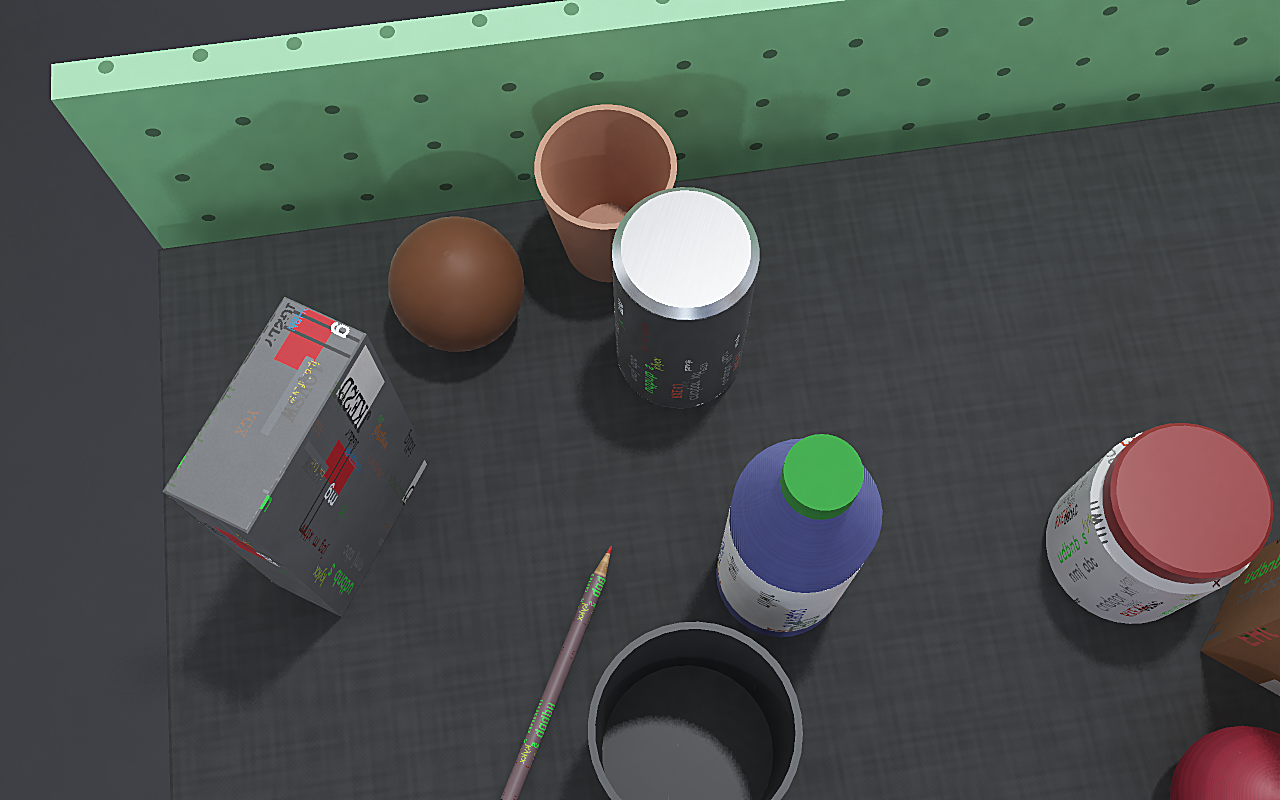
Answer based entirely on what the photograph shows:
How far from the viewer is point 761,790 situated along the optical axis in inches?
24.27

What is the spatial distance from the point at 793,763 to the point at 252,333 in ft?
1.208

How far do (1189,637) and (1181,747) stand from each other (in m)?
0.054

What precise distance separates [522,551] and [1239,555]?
0.331 metres

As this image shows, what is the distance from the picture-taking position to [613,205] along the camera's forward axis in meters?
0.724

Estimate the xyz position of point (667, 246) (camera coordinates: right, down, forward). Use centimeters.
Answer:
(1.2, -6.8, 58.4)

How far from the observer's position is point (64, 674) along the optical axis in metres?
1.541

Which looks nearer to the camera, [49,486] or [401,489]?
[401,489]

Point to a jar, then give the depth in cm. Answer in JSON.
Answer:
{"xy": [1159, 523], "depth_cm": 56.7}

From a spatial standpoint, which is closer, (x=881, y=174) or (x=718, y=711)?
(x=718, y=711)

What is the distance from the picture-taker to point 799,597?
0.556 meters

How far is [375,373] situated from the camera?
550mm

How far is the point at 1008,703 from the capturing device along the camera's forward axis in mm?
634

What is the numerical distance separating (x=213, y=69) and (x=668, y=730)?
38.3 cm

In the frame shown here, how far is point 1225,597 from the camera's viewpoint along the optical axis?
0.652 meters

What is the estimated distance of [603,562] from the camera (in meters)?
0.653

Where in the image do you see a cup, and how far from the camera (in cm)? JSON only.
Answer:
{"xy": [600, 178], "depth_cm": 70.4}

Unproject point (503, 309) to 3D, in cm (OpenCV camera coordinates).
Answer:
(-6.8, -4.5, 65.6)

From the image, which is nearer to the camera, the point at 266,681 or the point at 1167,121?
the point at 266,681
